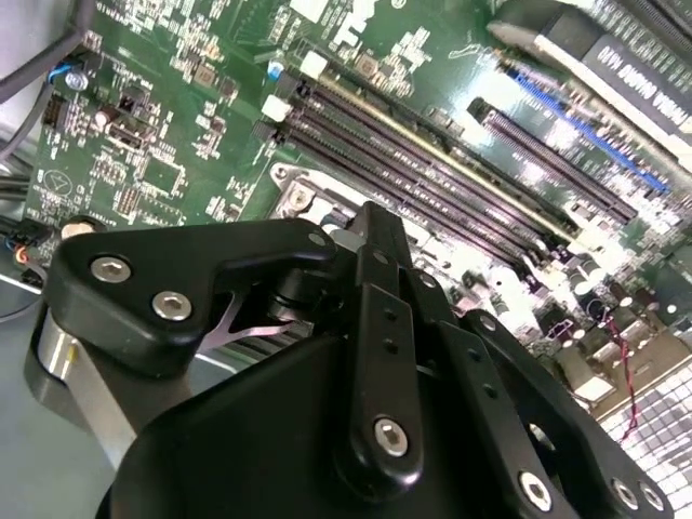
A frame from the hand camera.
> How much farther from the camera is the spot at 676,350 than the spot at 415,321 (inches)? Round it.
Approximately 4 inches.
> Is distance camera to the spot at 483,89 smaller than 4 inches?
No.
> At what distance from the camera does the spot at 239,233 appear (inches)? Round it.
Approximately 4 inches.
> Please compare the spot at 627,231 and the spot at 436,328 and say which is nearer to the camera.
The spot at 436,328.
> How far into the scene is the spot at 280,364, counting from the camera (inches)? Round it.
Approximately 3 inches.
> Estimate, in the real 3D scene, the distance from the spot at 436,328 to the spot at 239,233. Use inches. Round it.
Approximately 2 inches.
